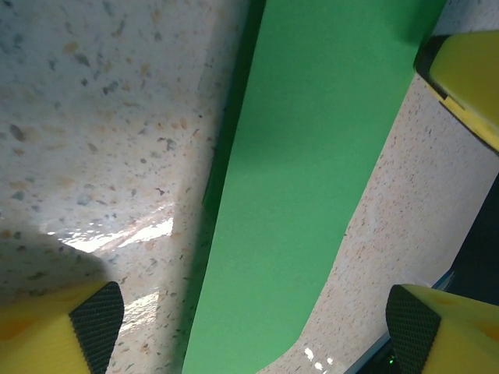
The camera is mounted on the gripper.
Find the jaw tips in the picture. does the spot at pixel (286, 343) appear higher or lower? Lower.
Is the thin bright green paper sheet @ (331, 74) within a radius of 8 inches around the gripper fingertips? Yes.
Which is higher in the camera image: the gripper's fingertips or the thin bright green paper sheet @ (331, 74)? The thin bright green paper sheet @ (331, 74).
